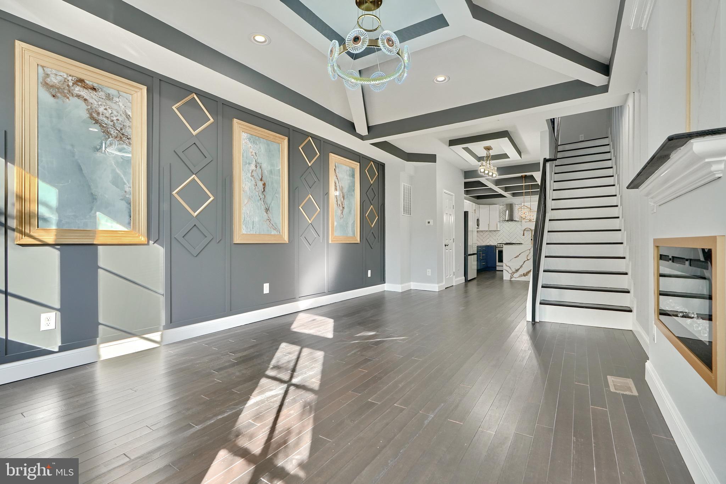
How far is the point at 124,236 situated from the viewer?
3.04 meters

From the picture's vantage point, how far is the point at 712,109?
141 cm

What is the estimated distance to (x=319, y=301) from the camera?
211 inches

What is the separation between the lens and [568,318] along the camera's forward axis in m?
4.23

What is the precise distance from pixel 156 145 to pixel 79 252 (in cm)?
118

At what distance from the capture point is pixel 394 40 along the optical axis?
2.57 meters

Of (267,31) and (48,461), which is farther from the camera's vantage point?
(267,31)

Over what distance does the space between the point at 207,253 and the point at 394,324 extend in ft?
7.68

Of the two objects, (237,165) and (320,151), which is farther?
(320,151)

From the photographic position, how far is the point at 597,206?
18.0ft

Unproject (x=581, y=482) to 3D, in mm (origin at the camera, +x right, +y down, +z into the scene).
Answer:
(929, 1024, 1442)

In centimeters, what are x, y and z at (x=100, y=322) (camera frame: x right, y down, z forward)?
(-225, 69, 290)

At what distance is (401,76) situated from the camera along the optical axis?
2.92 m

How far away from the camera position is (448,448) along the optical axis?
169 cm

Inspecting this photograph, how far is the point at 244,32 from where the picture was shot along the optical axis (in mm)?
3164

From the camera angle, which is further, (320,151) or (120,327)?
(320,151)

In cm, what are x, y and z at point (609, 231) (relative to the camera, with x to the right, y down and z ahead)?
(359, -16, 493)

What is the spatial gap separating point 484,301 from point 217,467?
16.6ft

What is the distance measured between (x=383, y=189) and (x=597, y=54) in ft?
14.2

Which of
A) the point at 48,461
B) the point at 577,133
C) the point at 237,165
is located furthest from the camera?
the point at 577,133

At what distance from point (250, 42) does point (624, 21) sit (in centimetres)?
314

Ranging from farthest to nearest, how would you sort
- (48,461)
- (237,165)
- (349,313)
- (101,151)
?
(349,313) → (237,165) → (101,151) → (48,461)

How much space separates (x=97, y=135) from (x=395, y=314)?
12.6 feet
